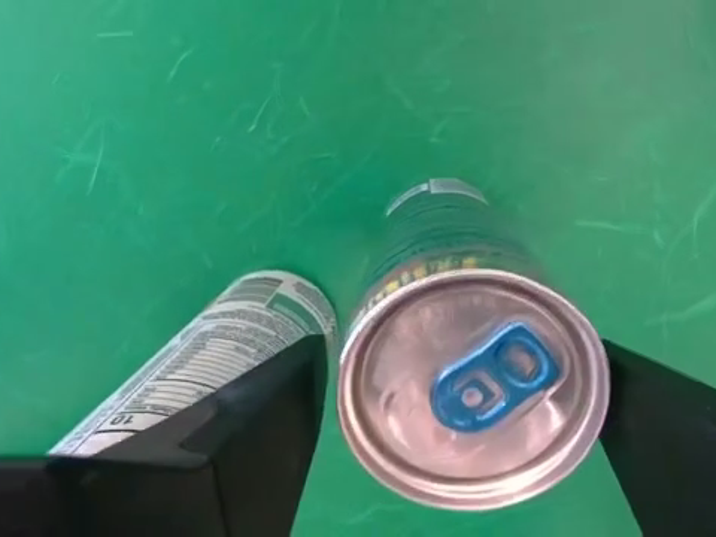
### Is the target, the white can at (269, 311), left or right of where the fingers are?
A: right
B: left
B

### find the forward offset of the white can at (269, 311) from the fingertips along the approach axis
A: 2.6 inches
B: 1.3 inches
A

